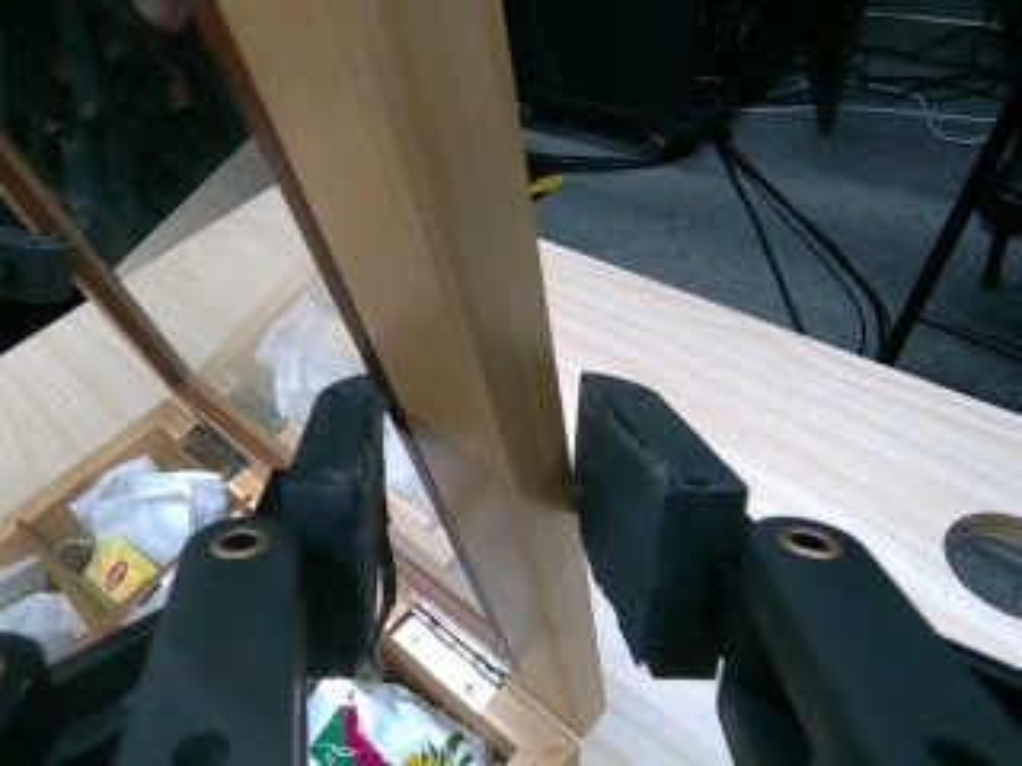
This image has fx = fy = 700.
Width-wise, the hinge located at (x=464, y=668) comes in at 1.6 cm.
